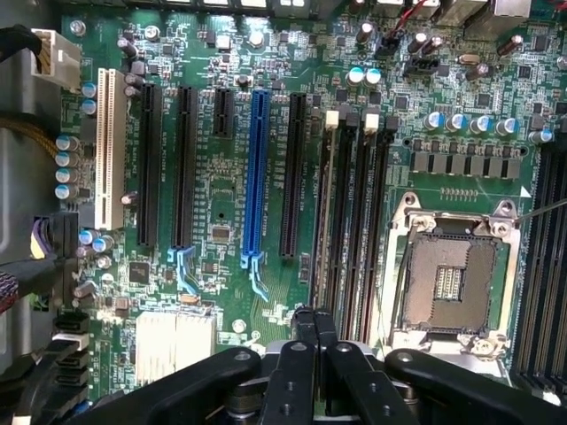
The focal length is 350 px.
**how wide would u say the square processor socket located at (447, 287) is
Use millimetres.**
The square processor socket located at (447, 287): about 48 millimeters.

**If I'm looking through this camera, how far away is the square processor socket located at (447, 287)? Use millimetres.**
Roughly 202 millimeters from the viewpoint.

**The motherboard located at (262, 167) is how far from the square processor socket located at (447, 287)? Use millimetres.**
Straight line: 127 millimeters.

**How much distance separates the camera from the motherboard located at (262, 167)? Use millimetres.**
I'd say 192 millimeters.

